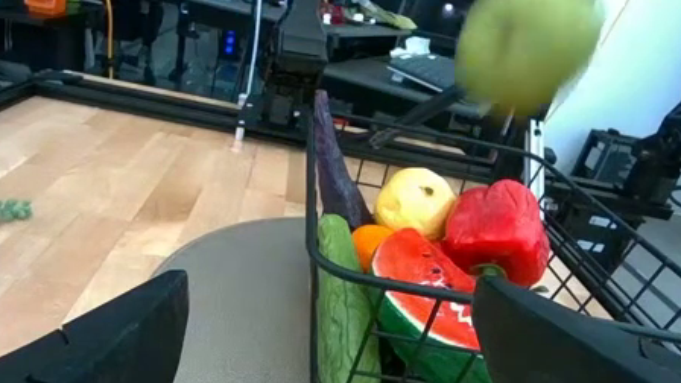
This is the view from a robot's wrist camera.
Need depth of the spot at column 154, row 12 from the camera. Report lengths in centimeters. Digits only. 295.7
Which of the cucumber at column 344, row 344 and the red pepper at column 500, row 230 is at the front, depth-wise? cucumber
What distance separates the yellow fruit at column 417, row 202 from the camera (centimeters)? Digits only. 43.4
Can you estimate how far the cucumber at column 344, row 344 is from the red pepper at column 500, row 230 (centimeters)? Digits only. 16.2
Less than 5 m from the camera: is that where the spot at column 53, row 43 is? Yes
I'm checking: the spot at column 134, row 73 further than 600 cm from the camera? No
